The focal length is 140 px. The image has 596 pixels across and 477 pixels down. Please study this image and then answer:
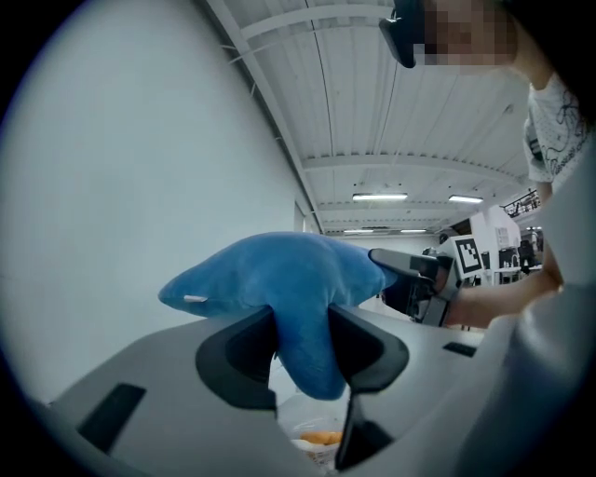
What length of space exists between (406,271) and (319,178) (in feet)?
9.280

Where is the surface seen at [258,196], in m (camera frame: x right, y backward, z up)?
(-0.377, -1.240, 0.406)

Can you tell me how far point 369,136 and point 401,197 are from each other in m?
1.632

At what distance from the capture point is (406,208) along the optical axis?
3.396 m

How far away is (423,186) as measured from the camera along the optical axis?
250.7 cm

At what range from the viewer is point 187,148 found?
52.1 centimetres

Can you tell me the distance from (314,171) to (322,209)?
159.5 cm

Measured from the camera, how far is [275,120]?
1245mm

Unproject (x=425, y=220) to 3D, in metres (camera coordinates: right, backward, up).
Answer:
(5.079, -4.524, 0.793)

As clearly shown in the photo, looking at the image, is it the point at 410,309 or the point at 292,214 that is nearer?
the point at 410,309

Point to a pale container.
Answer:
(321, 436)

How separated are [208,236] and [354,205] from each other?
12.471 ft

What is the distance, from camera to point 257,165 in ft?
3.963

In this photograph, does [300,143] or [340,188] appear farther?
[340,188]

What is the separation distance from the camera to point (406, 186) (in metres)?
2.636

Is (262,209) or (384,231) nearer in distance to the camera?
(262,209)

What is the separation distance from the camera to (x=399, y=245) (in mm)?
5271

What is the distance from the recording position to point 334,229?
5.627 meters
